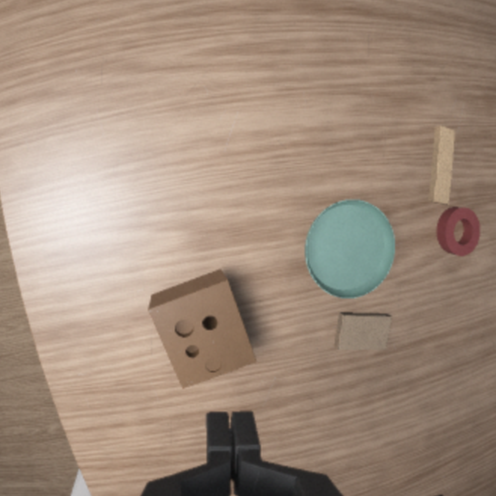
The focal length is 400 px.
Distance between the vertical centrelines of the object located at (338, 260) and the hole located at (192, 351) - 0.19 m
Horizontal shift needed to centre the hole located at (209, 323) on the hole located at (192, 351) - 0.03 m
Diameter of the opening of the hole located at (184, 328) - 0.02 m
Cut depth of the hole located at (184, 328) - 0.01 m
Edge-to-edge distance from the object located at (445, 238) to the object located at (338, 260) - 0.07 m
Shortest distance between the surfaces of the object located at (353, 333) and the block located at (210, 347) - 0.10 m
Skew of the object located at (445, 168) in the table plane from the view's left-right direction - 83 degrees
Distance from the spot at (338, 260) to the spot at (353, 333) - 0.09 m
